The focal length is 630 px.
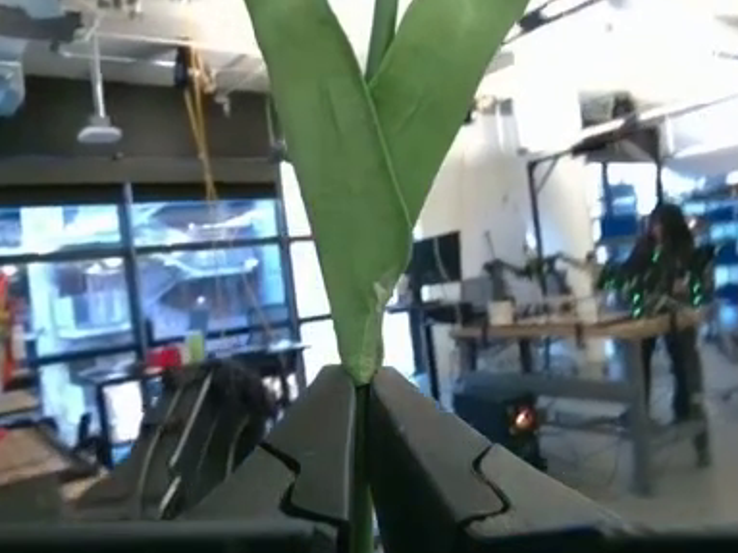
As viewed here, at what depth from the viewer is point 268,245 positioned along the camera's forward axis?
4826mm

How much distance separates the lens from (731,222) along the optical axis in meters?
4.660

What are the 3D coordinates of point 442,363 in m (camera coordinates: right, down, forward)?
(0.481, 0.587, 4.260)

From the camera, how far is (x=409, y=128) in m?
0.113

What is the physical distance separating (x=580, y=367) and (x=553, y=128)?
1.914m

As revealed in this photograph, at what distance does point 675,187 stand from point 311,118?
5.245 meters

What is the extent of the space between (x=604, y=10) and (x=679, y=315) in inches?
100.84

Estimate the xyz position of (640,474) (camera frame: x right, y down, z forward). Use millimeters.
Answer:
(1279, 944, 3046)

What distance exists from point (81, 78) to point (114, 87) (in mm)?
221

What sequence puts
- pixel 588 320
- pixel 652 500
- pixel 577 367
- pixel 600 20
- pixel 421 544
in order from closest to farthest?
pixel 421 544, pixel 652 500, pixel 588 320, pixel 577 367, pixel 600 20

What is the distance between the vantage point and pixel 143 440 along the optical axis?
412mm

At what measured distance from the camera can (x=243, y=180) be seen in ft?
15.616

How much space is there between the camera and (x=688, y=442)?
3.431 metres

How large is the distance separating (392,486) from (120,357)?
4.338 m

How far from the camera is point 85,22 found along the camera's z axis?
10.073 feet

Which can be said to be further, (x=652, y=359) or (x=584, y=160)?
(x=584, y=160)

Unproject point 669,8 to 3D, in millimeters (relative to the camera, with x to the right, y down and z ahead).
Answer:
(2106, -1888, 4630)

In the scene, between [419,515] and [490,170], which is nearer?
[419,515]

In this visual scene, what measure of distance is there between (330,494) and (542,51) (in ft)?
16.792

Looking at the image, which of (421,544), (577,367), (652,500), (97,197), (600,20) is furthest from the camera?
(600,20)

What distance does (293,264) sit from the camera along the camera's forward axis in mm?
4912

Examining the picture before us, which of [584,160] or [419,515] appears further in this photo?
[584,160]

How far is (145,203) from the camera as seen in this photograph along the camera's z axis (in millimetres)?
4293
